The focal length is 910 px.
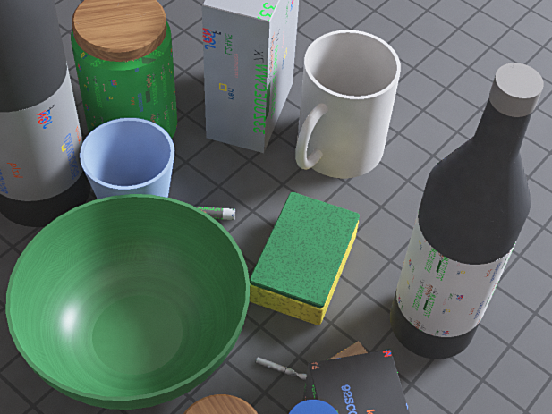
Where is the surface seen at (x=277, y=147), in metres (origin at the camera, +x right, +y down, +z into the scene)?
(0.002, -0.059, 0.904)

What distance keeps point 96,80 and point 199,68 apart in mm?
181

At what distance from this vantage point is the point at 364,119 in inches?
32.18

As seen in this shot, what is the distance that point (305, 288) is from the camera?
0.767m

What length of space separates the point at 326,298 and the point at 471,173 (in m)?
0.209

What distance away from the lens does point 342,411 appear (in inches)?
25.79

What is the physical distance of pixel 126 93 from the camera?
2.659 feet

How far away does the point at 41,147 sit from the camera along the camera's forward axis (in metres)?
0.755

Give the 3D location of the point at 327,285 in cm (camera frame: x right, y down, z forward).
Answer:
(4.4, 6.7, 77.0)

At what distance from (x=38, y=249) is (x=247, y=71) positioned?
0.238 metres

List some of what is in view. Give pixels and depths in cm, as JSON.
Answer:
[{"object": "mug", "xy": [343, 118], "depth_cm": 81.5}, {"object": "sponge", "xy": [303, 257], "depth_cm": 78.5}, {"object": "bowl", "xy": [128, 300], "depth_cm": 79.0}, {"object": "cup", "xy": [128, 158], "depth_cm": 83.8}]

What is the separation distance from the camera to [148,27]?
791 millimetres

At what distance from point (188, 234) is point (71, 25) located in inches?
13.32

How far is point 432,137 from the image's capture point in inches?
36.25

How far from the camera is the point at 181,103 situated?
93.4 cm
